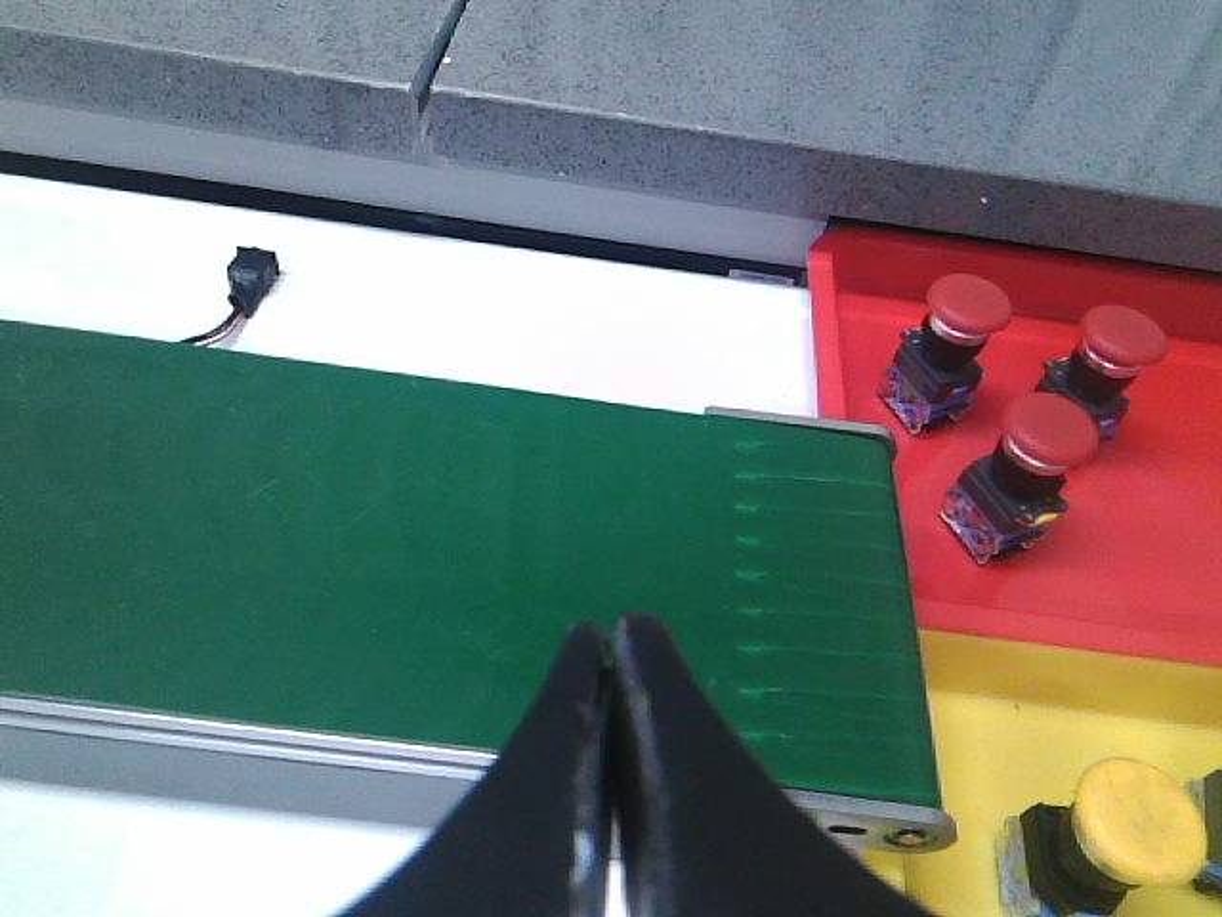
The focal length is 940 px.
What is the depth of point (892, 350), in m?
0.515
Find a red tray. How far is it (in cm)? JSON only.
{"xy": [1121, 577], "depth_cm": 42.7}
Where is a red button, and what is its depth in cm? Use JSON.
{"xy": [1051, 434], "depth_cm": 37.7}
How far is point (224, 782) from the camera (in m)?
0.312
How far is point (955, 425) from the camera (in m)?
0.480
